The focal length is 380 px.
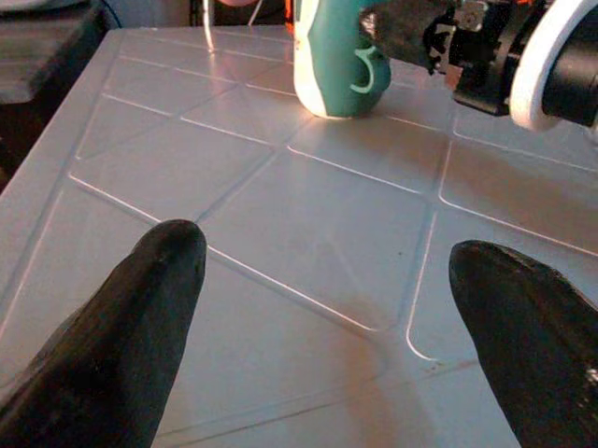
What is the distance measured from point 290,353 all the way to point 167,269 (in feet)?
0.230

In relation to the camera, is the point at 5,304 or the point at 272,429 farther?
the point at 5,304

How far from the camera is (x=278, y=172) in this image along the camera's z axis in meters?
0.234

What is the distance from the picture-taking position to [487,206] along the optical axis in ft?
0.694

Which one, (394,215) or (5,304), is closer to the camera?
(5,304)

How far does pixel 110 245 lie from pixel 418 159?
0.193 meters

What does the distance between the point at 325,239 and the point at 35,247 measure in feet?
0.434

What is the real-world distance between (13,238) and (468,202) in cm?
23.3

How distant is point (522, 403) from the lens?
72 mm

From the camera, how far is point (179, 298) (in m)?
0.081

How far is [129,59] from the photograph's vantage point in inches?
17.06

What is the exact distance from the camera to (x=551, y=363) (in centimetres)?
6.5

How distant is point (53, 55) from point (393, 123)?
0.402 metres

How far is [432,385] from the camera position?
123 mm

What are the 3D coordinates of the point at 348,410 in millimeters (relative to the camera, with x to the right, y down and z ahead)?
(14, 57, 116)

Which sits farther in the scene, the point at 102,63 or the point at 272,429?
the point at 102,63

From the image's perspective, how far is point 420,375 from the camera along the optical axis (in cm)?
12.6

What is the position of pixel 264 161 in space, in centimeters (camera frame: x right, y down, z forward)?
(-2.4, -4.1, 24.4)

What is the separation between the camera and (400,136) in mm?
282

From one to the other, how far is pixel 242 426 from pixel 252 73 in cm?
36.3

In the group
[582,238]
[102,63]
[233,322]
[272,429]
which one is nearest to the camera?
[272,429]

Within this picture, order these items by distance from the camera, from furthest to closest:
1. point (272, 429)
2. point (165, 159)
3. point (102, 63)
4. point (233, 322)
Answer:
1. point (102, 63)
2. point (165, 159)
3. point (233, 322)
4. point (272, 429)

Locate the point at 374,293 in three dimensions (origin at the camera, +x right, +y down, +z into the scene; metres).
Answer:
(0.029, 0.029, 0.156)
